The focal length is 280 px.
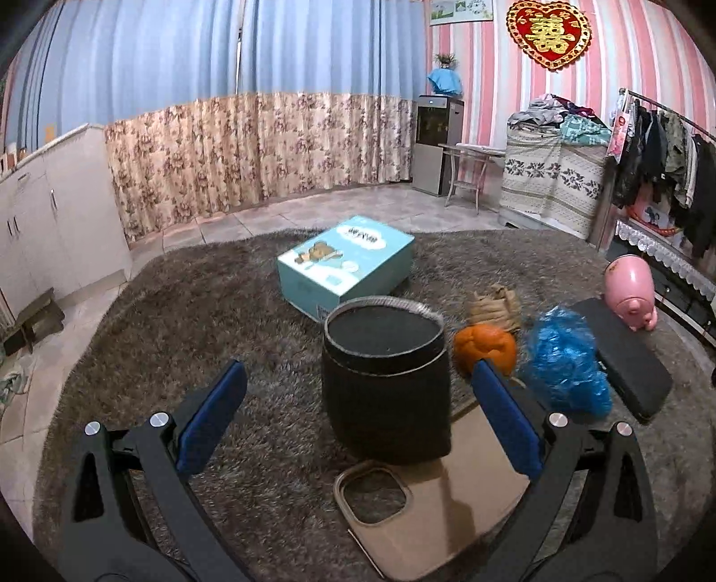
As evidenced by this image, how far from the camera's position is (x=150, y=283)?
254mm

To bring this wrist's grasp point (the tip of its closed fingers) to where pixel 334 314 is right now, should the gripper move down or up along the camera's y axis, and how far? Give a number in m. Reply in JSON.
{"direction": "up", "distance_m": 0.021}

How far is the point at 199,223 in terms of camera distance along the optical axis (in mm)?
1853

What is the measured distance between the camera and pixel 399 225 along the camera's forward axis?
6.030 ft

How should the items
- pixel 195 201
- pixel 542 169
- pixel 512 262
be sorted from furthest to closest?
pixel 195 201
pixel 542 169
pixel 512 262

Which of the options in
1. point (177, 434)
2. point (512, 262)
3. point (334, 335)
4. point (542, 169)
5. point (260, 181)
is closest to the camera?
point (177, 434)

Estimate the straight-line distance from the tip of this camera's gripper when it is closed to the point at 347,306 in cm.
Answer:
2.6

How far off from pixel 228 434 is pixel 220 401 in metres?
0.085

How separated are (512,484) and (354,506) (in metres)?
0.091

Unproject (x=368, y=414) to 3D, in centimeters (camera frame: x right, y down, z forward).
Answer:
(0.5, 5.5, 11.0)

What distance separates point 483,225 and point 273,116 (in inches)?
72.30

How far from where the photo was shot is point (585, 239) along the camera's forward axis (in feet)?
4.748

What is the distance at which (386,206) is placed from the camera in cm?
219.3

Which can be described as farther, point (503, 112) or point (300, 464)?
point (503, 112)

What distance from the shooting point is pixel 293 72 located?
168.0 centimetres

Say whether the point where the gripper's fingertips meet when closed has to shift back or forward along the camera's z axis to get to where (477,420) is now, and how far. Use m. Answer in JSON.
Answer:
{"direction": "forward", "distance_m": 0.022}

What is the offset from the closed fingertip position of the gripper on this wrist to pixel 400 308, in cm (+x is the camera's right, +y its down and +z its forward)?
(2.1, -2.3, 0.6)

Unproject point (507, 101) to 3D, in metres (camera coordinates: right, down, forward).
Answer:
(1.358, -1.664, 1.829)

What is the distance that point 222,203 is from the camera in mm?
1909

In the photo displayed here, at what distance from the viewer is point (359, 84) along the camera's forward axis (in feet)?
6.662

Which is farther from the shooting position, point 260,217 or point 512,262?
point 260,217

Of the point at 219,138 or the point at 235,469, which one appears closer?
the point at 235,469

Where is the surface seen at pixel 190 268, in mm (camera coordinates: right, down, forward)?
(-192, -19, 277)

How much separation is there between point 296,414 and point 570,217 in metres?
2.064

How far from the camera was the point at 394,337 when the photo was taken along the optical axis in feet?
0.375

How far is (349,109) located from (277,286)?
8.027 feet

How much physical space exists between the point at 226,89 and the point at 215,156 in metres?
0.530
